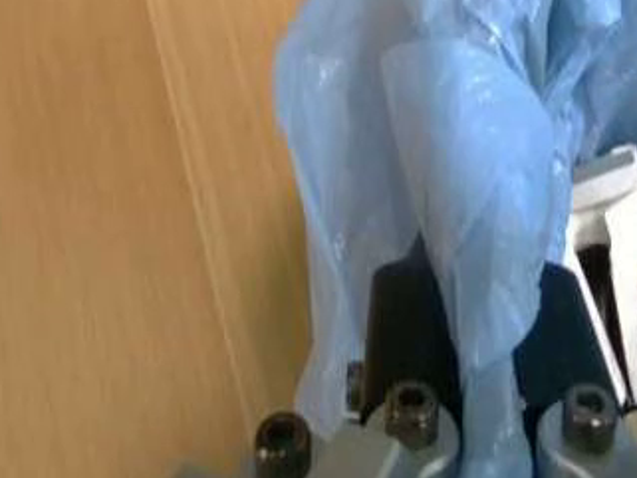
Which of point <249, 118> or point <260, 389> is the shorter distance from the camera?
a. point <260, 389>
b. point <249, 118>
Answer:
a
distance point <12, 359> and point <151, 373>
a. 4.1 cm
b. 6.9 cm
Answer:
b
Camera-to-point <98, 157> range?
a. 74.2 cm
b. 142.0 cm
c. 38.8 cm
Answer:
c
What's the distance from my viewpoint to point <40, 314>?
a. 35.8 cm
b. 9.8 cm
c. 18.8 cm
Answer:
a
